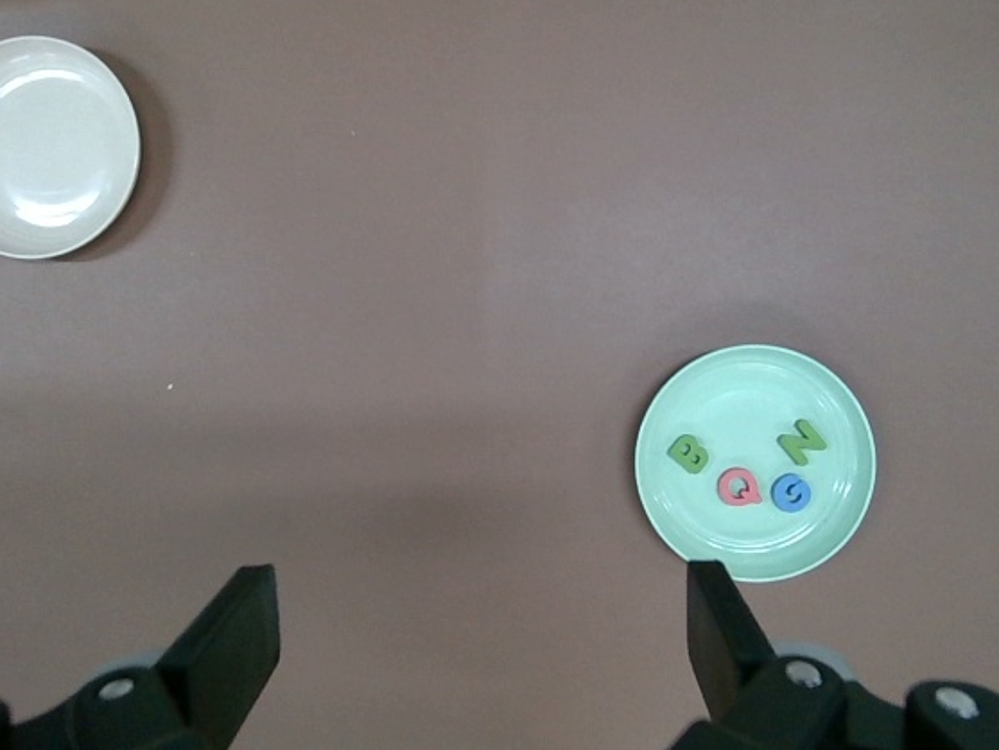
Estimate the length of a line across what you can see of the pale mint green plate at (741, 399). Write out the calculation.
Physical size: about 19.7 cm
Edges: (644, 417), (866, 504)
Size in pixels = sqrt((866 - 644)^2 + (504 - 417)^2) = 238 px
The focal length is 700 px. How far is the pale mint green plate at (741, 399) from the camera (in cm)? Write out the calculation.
Distance = focal length * physical size / size in pixels = 700 * 19.7 / 238 = 57.9 cm
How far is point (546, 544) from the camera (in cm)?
61.0
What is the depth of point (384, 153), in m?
0.616
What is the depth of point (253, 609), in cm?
13.5
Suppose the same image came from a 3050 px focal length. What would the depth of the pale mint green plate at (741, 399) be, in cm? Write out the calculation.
Distance = focal length * physical size / size in pixels = 3050 * 19.7 / 238 = 252.5 cm
